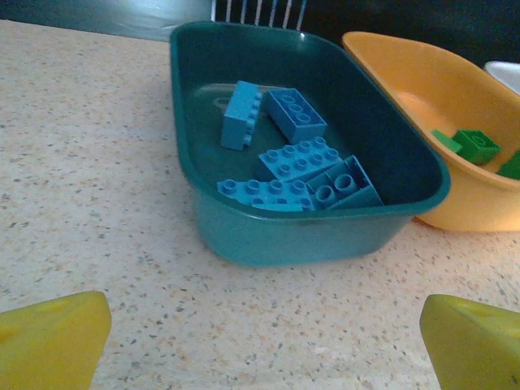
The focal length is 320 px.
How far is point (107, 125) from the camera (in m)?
0.269
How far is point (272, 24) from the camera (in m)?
0.406
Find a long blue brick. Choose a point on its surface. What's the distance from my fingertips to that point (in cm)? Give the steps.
Where the fingertips would meet: at (264, 310), depth ~ 9.3 cm
Long blue brick: at (301, 123), depth ~ 28.0 cm
Ahead = object depth - fingertip depth = 28.0 - 9.3 = 18.7 cm
Right of the fingertips ~ 3.5 cm
Down from the fingertips ~ -9.7 cm
Straight-line distance = sqrt(ahead**2 + right**2 + down**2) = sqrt(18.7**2 + 3.5**2 + (-9.7)**2) = 21.4 cm
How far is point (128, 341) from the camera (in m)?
0.156
